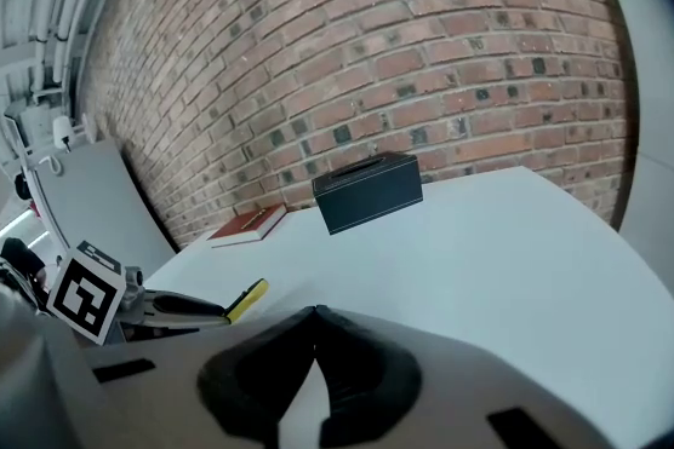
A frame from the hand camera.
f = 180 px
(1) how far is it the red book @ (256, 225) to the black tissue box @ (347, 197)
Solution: 0.28 metres
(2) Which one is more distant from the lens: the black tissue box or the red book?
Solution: the red book
